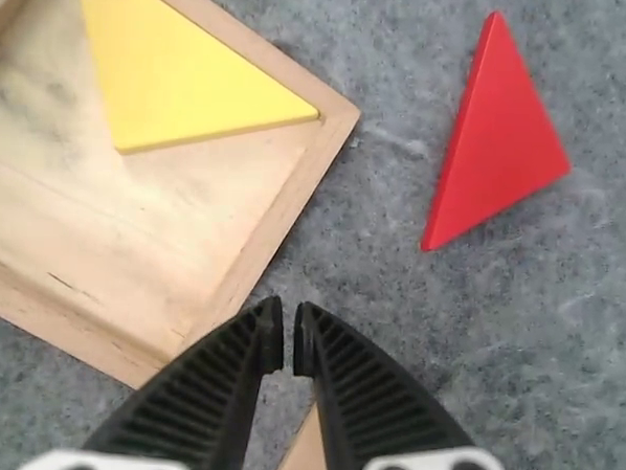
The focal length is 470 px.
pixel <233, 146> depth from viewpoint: 17 centimetres
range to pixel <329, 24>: 18 centimetres
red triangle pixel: <494, 143>
